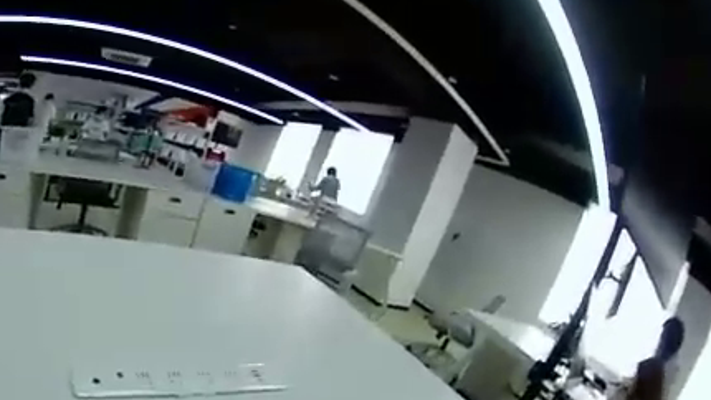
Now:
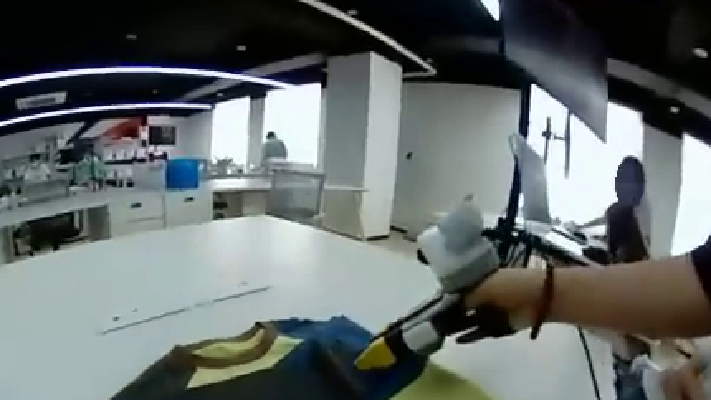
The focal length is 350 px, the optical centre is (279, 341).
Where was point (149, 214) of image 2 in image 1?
[185, 213]
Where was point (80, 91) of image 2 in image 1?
[165, 62]
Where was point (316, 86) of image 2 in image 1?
[389, 139]
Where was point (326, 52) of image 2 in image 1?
[412, 109]
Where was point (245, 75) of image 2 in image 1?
[327, 104]
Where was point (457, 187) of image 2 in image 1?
[491, 284]
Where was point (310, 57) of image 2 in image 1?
[394, 108]
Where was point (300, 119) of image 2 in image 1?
[362, 166]
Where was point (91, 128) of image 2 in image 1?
[163, 101]
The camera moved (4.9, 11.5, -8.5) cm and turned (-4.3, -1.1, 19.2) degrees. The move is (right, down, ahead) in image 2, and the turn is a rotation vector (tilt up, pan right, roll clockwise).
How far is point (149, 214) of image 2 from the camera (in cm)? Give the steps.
In image 1: (185, 213)
Lens distortion: too large to triangulate
Depth by eye: about 220.5 cm
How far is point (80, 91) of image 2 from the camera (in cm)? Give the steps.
In image 1: (165, 62)
Lens distortion: too large to triangulate
Depth by eye: about 428.0 cm
